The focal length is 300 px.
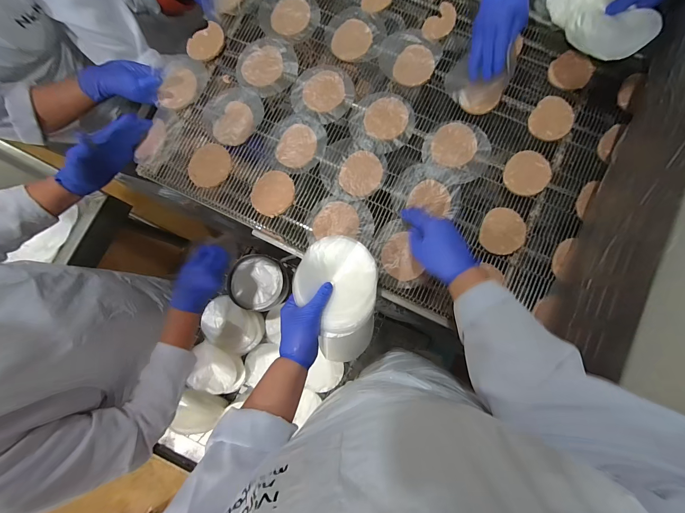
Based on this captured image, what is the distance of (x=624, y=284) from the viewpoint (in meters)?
0.37

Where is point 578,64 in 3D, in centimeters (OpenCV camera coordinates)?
(44.2, -35.9, 56.7)

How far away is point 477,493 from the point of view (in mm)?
169

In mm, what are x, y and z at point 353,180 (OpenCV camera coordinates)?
(20, -143, 565)

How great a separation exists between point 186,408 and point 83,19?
862 millimetres

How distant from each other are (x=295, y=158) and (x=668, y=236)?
53.6 centimetres

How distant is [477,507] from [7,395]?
52.8 centimetres

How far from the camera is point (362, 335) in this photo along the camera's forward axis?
0.48m

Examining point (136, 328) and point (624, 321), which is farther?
point (136, 328)

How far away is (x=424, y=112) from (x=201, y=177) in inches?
17.49

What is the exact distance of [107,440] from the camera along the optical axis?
1.534 feet

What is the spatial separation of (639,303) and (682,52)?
0.41m

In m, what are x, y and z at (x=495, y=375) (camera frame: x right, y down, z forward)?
(0.176, 0.136, 0.348)

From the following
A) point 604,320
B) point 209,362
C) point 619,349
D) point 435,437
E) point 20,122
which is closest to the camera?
point 435,437

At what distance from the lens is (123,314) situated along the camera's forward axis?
23.11 inches

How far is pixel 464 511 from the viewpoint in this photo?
0.16 meters

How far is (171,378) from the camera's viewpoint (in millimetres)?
561

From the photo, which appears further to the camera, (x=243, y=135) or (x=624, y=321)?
(x=243, y=135)

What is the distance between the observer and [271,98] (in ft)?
1.96

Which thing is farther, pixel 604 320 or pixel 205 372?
pixel 205 372

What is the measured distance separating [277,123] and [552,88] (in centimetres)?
53.9

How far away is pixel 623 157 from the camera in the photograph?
1.551 ft

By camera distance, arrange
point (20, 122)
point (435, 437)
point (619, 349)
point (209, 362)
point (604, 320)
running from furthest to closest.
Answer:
1. point (209, 362)
2. point (20, 122)
3. point (604, 320)
4. point (619, 349)
5. point (435, 437)
